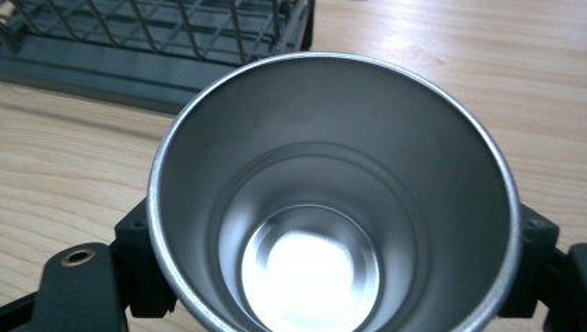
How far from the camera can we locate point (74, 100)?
8.63 inches

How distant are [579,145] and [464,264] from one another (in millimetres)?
190

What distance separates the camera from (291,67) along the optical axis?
74mm

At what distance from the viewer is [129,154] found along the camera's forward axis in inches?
7.51

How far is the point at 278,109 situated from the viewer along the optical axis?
82 millimetres

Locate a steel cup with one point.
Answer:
(332,201)

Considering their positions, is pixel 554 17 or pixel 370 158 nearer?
pixel 370 158

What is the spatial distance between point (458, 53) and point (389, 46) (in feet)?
0.177

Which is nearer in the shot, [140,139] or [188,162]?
[188,162]

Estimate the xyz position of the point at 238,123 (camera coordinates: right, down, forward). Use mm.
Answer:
(-14, -11, 78)

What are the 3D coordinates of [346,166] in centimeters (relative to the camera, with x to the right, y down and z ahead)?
(1.7, 0.0, 9.4)

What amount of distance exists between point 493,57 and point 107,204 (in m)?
0.291

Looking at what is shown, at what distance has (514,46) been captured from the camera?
240mm

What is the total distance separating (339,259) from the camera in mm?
105

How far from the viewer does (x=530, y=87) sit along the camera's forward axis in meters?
0.214

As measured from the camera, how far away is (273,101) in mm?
79

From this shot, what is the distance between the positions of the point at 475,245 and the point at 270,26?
188 mm

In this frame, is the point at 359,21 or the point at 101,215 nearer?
the point at 101,215
